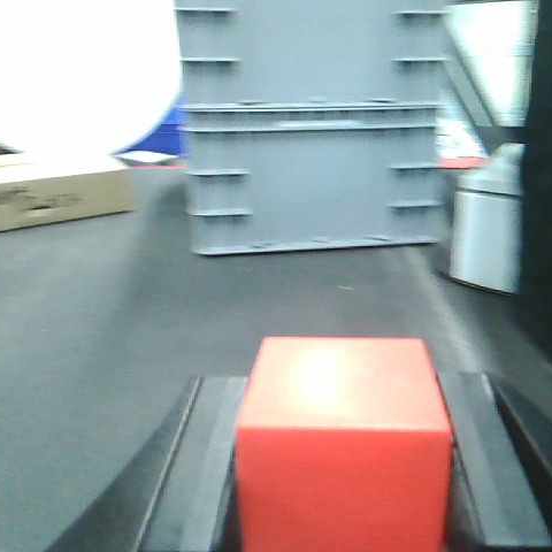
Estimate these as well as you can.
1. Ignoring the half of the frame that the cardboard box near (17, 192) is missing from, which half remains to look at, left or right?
Left
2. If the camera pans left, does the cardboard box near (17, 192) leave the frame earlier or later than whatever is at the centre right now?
Later
